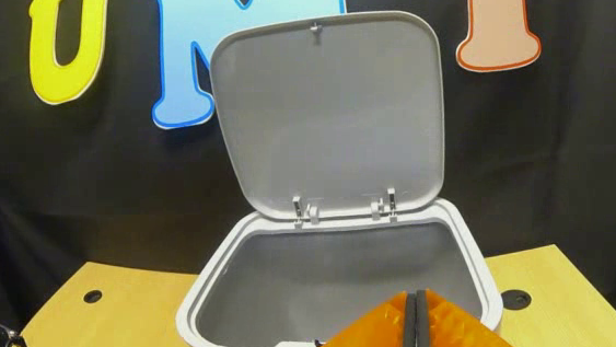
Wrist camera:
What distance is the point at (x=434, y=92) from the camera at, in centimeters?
25.1 cm
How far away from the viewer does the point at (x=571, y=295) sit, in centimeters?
39.9 cm
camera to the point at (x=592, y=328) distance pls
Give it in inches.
12.5 in
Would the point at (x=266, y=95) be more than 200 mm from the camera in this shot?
yes
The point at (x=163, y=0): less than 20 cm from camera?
no
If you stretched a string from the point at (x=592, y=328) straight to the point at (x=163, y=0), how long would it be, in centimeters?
84.8 cm
